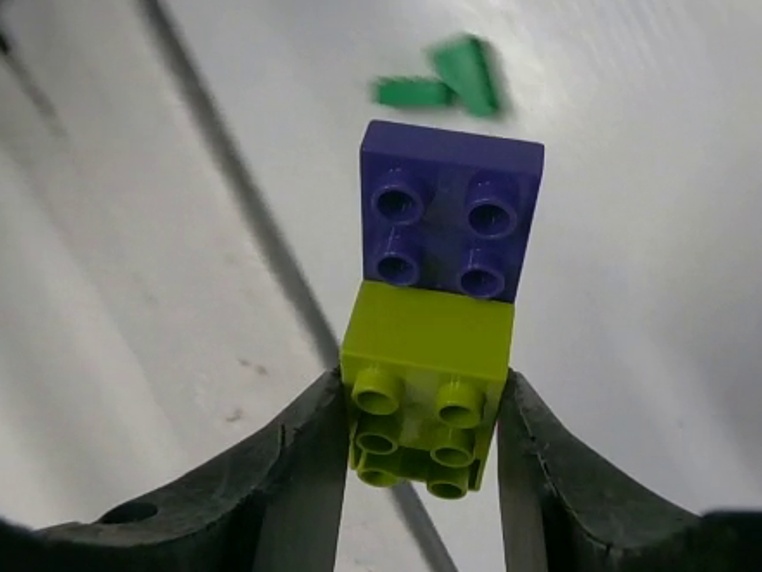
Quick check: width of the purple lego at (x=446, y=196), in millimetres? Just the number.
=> 30
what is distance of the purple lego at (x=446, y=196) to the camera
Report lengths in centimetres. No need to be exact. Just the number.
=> 12
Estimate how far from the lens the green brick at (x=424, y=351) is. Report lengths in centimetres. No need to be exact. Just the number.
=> 13
